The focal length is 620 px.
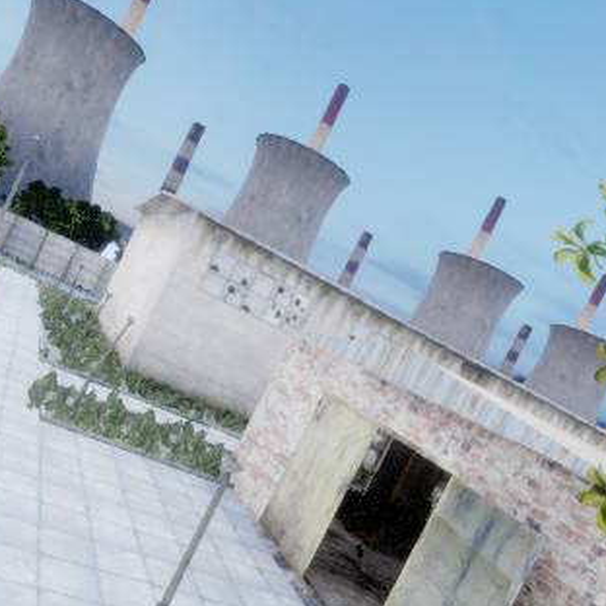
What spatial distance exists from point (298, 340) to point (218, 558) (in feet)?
25.4

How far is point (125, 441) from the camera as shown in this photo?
17057mm

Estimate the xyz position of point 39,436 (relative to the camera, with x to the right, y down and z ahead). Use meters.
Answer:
(-6.49, 3.30, 14.56)

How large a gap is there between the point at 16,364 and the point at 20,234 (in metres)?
38.8

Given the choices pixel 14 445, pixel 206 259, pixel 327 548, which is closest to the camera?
pixel 14 445

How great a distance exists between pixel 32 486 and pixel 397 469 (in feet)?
43.2

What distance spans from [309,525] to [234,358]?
1558 centimetres

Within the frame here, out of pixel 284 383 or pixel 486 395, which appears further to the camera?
pixel 284 383

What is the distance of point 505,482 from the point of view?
33.5 ft

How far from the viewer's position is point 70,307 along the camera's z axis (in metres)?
39.2

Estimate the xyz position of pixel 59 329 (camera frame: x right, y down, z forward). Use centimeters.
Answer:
(-1163, 132, 2870)

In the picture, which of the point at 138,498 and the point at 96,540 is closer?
the point at 96,540

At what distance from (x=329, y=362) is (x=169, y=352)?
13.0 metres

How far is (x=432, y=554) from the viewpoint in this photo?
34.6ft

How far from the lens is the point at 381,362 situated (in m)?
14.3

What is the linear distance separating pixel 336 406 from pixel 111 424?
22.2 ft

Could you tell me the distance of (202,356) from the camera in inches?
1122

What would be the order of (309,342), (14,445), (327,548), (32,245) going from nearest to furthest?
(14,445) → (327,548) → (309,342) → (32,245)

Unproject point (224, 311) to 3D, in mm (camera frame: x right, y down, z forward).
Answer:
(-3712, 517, 28614)

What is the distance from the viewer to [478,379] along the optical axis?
36.4 m

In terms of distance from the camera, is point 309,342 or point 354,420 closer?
point 354,420

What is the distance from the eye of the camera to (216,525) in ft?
47.6

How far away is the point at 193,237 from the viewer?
90.6 ft
